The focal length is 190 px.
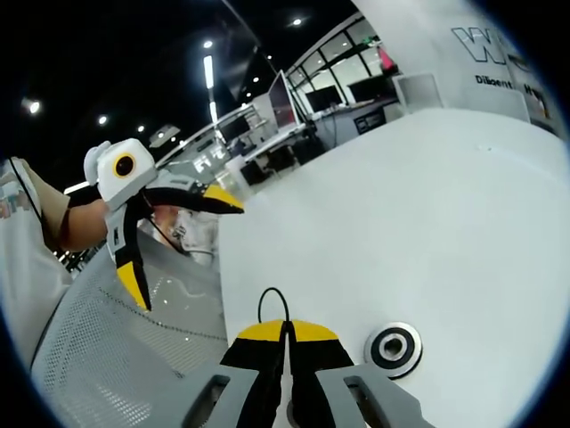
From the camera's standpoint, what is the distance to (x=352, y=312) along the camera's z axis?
15.0 cm

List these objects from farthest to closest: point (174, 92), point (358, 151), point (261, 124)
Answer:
point (261, 124)
point (174, 92)
point (358, 151)

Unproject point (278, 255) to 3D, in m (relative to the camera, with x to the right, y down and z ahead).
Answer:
(-0.013, 0.043, 0.269)

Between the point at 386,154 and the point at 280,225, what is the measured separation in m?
0.307

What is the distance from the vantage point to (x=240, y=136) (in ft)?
9.691

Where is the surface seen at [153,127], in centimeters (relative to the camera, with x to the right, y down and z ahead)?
(-259.7, -190.0, 261.5)

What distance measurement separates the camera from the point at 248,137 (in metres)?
3.008

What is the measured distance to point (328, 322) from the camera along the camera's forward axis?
0.153m

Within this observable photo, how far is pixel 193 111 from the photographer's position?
3.006 metres

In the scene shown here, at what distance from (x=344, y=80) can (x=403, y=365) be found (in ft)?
12.278

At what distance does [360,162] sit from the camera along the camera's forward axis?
0.412 m

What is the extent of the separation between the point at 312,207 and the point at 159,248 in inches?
10.83

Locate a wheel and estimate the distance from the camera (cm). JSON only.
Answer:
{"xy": [392, 346], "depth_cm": 9.4}

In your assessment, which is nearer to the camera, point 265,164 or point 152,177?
point 152,177

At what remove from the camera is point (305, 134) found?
2.424ft

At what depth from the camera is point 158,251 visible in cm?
25.2

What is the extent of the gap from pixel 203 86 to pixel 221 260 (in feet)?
11.607

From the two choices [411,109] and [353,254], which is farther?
[411,109]

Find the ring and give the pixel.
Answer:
(269, 302)
